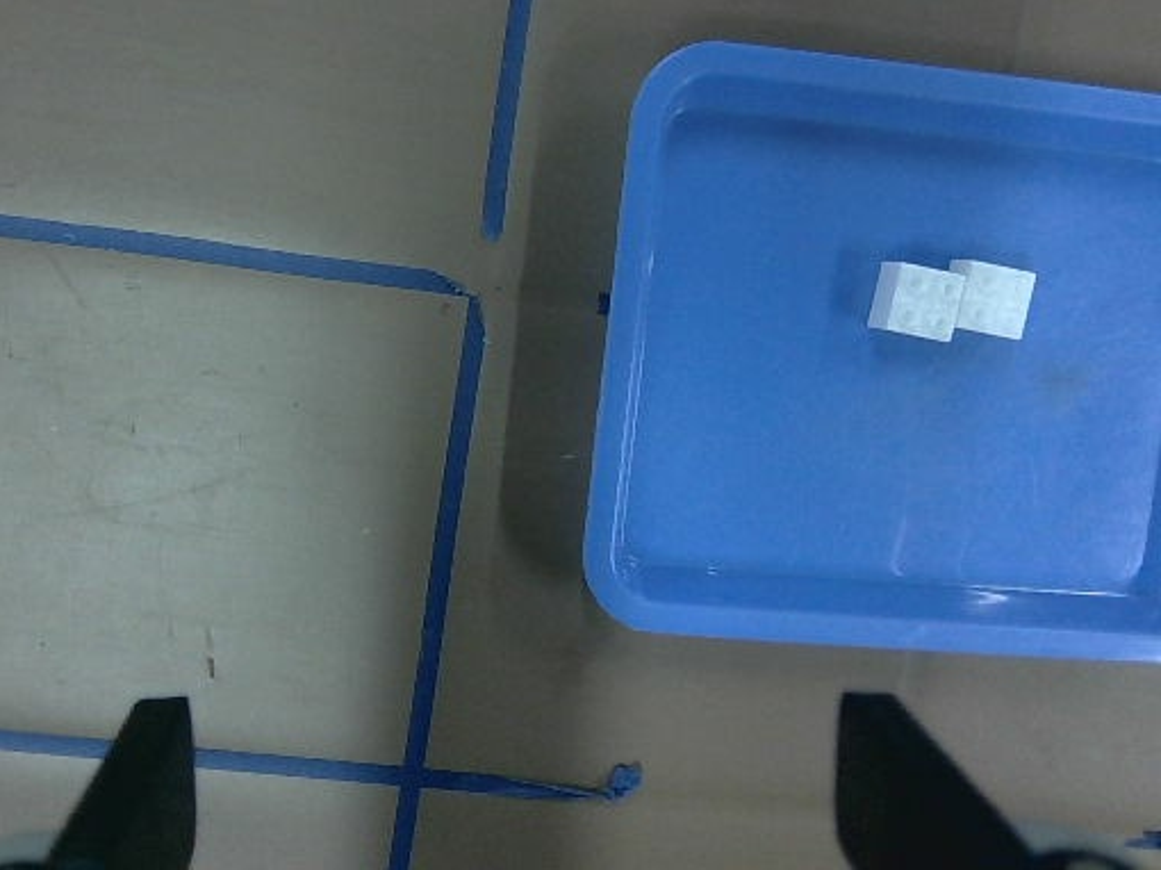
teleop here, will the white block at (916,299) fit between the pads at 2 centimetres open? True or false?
false
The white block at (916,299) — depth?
Estimated at 47.5 centimetres.
